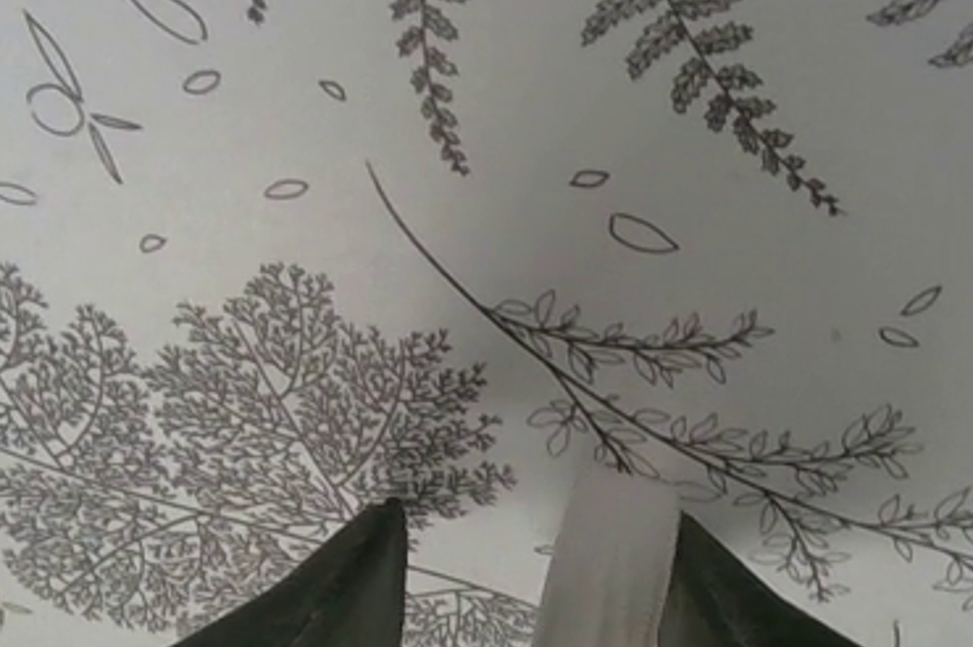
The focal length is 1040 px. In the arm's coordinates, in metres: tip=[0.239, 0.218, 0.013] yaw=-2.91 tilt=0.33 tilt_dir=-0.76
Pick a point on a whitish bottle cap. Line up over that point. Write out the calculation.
Whitish bottle cap: pixel (606, 587)
Where the gripper would land: (530, 518)
Offset right in the image: about 0.013 m
Offset up in the image: about 0.003 m
Image right, in the arm's axes = (cos(yaw), sin(yaw)) = (cos(-2.91), sin(-2.91)) = (-0.973, -0.230)
Image up, in the arm's axes = (-sin(yaw), cos(yaw)) = (0.230, -0.973)
Move = offset right * image right + offset up * image up = 0.013 * (-0.973, -0.230) + 0.003 * (0.230, -0.973) = (-0.012, -0.006) m
Goal = tip + move = (0.239, 0.218) + (-0.012, -0.006) = (0.227, 0.212) m
Length of the move = sqrt((-0.012)^2 + (-0.006)^2) = 0.013 m
Lined up before the move (within 0.02 m)? 0.013 < 0.02, so yes
